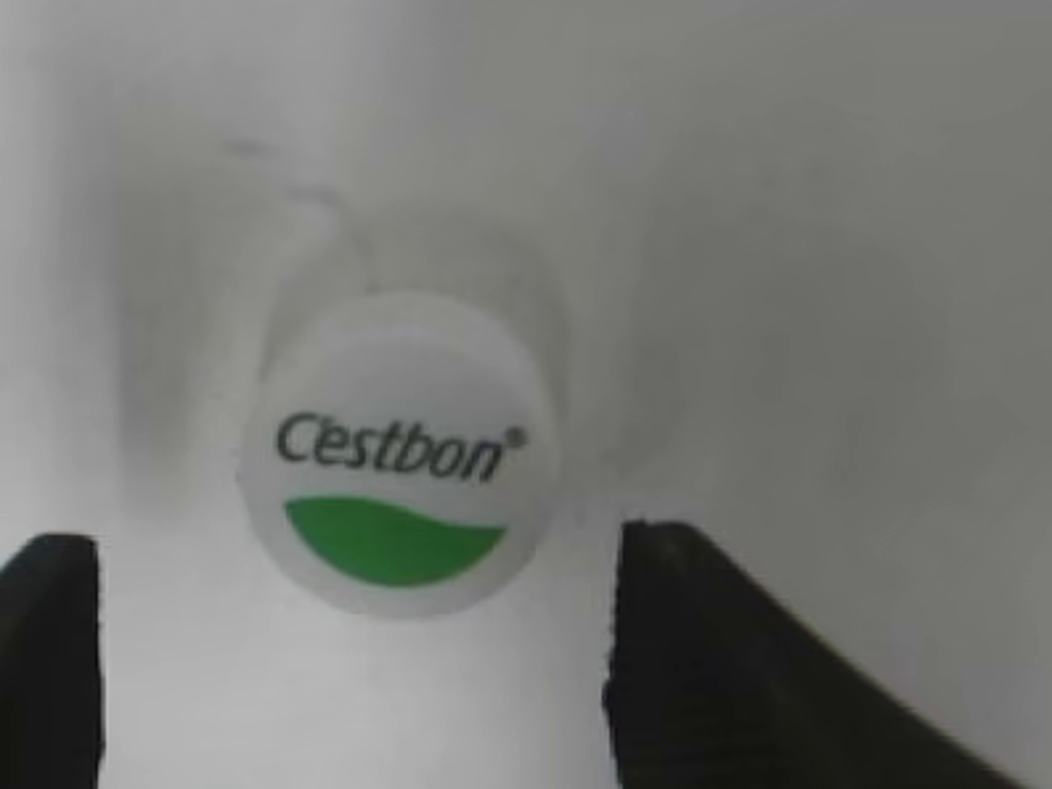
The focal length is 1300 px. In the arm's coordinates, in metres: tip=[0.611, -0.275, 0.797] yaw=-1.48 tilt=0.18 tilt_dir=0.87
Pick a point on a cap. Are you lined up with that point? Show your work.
Cap: pixel (398, 443)
Where the gripper would land: (362, 612)
Gap right in the image ≈ 0.004 m
Gap up in the image ≈ 0.026 m
Image right, in the arm's axes = (cos(yaw), sin(yaw)) = (cos(-1.48), sin(-1.48)) = (0.091, -0.996)
Image up, in the arm's axes = (-sin(yaw), cos(yaw)) = (0.996, 0.091)
Move = gap right × image right + gap up × image up = 0.004 × (0.091, -0.996) + 0.026 × (0.996, 0.091) = (0.026, -0.002) m
Goal = tip + move = (0.611, -0.275) + (0.026, -0.002) = (0.637, -0.277) m
Length of the move = √(0.026² + (-0.002)²) = 0.026 m
Lined up (within 0.02 m)? 0.026 ≥ 0.02, so no
